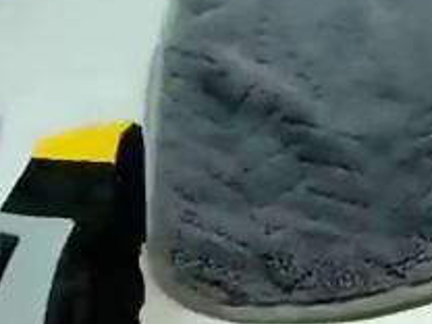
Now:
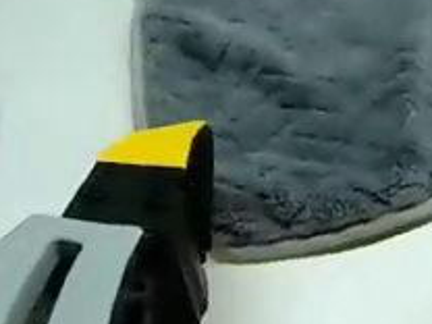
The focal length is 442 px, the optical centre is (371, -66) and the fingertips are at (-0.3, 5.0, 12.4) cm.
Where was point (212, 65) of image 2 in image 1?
[232, 107]
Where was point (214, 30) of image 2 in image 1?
[239, 69]
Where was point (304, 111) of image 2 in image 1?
[324, 166]
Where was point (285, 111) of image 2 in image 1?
[303, 164]
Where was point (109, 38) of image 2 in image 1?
[128, 66]
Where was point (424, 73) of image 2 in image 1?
out of view
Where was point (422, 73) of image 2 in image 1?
out of view
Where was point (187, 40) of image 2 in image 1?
[210, 78]
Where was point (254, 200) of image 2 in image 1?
[255, 260]
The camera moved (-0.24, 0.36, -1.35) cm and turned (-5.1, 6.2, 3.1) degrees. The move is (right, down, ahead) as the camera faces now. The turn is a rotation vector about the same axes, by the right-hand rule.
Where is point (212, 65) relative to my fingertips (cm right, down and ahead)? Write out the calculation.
Same point in image 1: (232, 107)
Lens distortion: significant, but it mostly cancels in the depth
Corrected for the turn = (232, 107) rotated by (5.1, -6.2, -3.1) degrees = (192, 77)
Parallax in x = 192 - 212 = -20 px
Pixels from centre = 192 - 371 = -179 px
Depth = (focal length * move right - pixels from centre * move ahead) / parallax = (442 * (-0.24) - (-179) * (-1.35)) / (-20) = (-106.08 - 241.65) / (-20) = -347.73 / (-20) = 17.4 cm
Right of the camera ≈ -6.8 cm
Down from the camera ≈ 5.6 cm
From the fingertips = (right, down, depth) - fingertips = (-6.8, 5.6, 17.4) - (-0.3, 5.0, 12.4) = (-6.5, 0.6, 5.0) cm
Between the fingers? no
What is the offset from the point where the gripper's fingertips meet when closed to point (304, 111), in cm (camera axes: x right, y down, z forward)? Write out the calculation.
Same point in image 1: (324, 166)
Lens distortion: too large to triangulate
Depth ≈ 16.1 cm
Right of the camera ≈ -2.6 cm
Down from the camera ≈ 6.9 cm
From the fingertips = (right, down, depth) - fingertips = (-2.6, 6.9, 16.1) - (-0.3, 5.0, 12.4) = (-2.3, 1.9, 3.7) cm
Between the fingers? no
